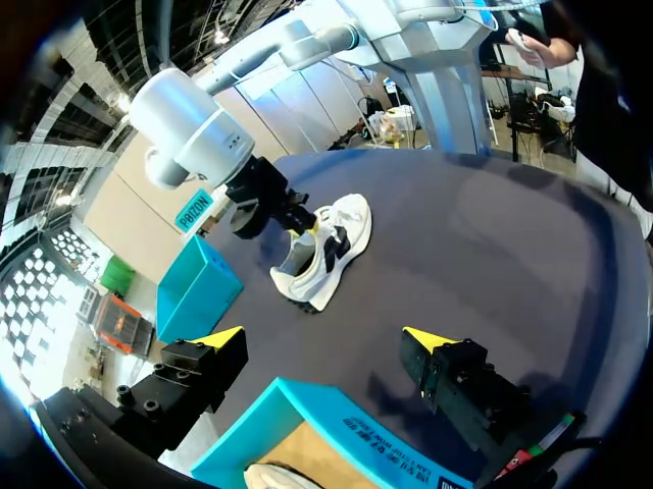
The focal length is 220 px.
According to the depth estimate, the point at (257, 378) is 1.3 ft from the camera.
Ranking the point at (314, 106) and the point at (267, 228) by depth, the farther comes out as the point at (314, 106).
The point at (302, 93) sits 7.0 ft from the camera.
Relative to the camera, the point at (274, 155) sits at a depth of 7.4 ft.
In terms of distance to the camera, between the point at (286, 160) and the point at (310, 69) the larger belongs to the point at (310, 69).
